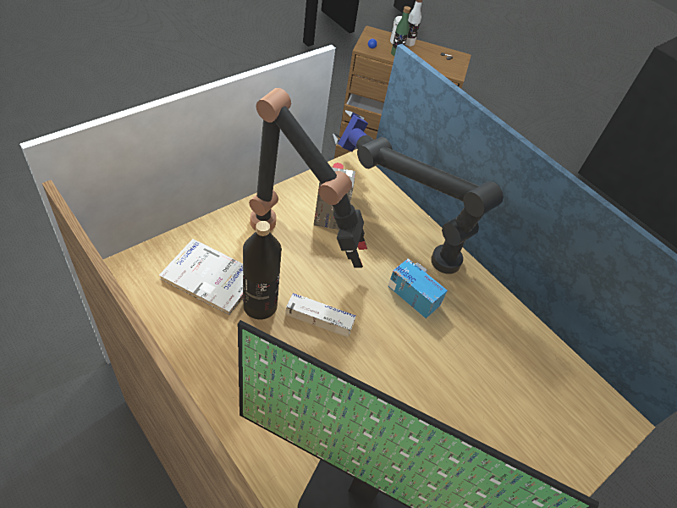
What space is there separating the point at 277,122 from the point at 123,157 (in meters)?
0.513

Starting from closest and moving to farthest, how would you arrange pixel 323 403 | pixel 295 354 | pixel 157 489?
pixel 295 354, pixel 323 403, pixel 157 489

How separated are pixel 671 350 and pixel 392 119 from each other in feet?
3.390

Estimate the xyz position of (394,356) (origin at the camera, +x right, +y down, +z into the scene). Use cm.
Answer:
(14.1, 25.8, 144.2)

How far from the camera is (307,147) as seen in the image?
132.4cm

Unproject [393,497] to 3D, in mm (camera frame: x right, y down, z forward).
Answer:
(104, 466, 1099)

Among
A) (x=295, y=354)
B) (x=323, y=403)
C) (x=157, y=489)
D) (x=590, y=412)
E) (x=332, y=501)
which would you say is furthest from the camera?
(x=157, y=489)

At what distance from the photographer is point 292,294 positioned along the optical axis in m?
1.478

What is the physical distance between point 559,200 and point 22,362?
6.445 feet

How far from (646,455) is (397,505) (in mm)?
1515

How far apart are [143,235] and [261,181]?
551 mm

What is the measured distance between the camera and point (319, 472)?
123.2 centimetres

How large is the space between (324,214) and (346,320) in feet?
1.133

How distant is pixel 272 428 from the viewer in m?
1.135

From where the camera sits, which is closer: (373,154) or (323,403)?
(323,403)

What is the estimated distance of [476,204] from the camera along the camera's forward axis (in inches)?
55.18

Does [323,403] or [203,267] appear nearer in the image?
[323,403]

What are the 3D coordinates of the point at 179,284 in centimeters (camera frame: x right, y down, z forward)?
(-40.8, 7.7, 147.6)

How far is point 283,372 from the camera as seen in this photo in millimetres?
941

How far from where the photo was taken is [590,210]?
140.7 centimetres

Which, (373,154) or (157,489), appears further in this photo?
(157,489)

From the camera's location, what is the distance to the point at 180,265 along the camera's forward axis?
151.3 cm

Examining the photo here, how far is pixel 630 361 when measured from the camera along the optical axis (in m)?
1.508
